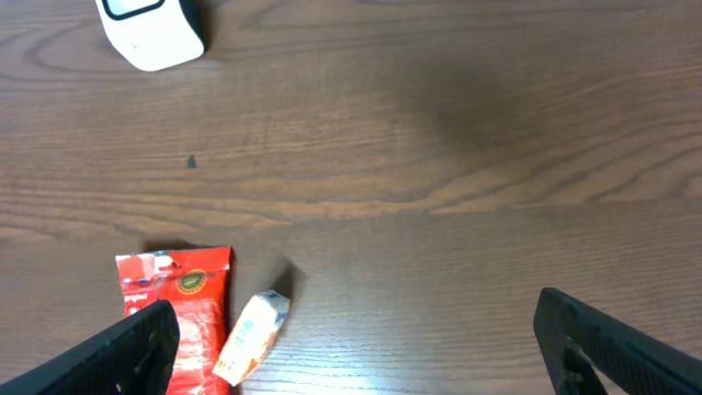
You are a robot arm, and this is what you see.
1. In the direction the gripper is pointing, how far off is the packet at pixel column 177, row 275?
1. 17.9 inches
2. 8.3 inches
2.
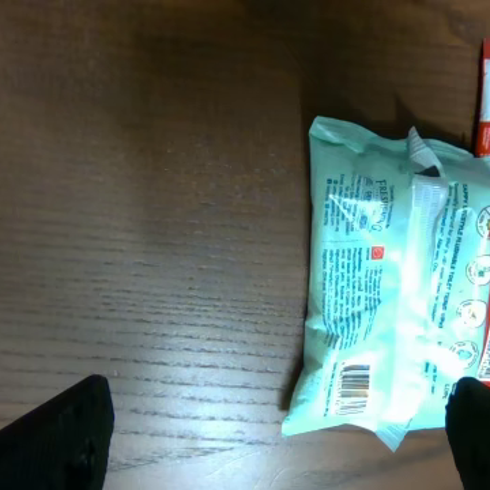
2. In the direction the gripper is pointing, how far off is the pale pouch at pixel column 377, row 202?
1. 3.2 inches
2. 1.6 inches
1.
